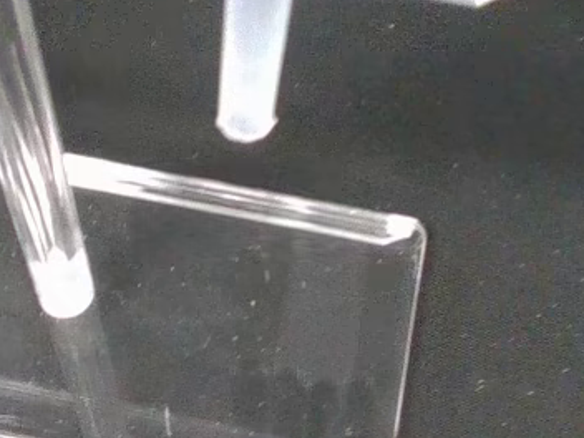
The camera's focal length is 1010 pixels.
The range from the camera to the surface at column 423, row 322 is 29.6 centimeters.
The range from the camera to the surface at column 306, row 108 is 33.8 centimeters.
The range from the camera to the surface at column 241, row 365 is 28.5 centimeters.
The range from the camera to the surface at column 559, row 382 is 28.9 centimeters.
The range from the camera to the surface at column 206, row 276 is 30.0 centimeters.
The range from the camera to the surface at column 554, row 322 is 29.9 centimeters.
